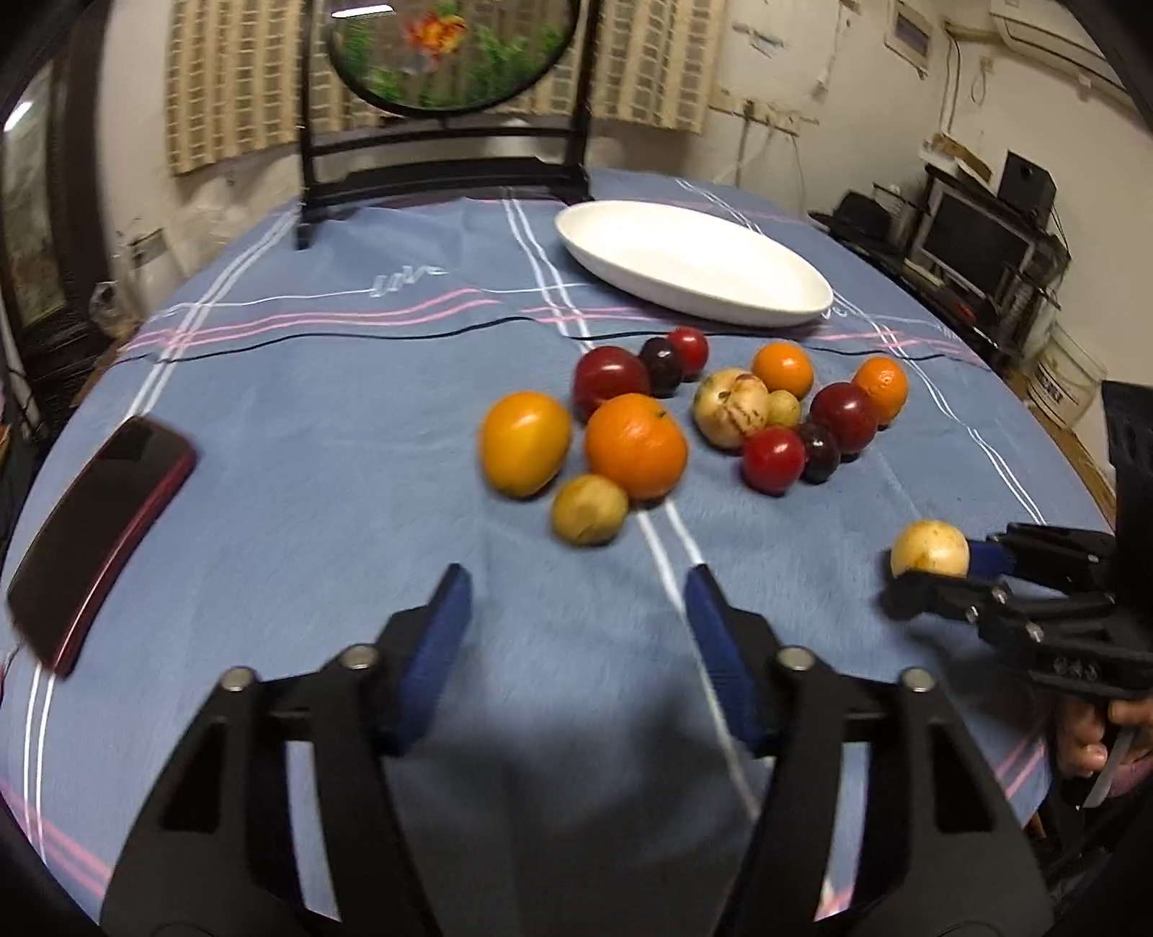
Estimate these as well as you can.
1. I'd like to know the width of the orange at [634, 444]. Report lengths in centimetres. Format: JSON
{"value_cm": 4.3}
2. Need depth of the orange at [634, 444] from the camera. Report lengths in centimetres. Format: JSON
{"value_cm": 16.8}
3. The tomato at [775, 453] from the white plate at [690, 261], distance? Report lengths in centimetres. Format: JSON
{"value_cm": 28.1}
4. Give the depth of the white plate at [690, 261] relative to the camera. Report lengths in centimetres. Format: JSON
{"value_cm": 39.1}
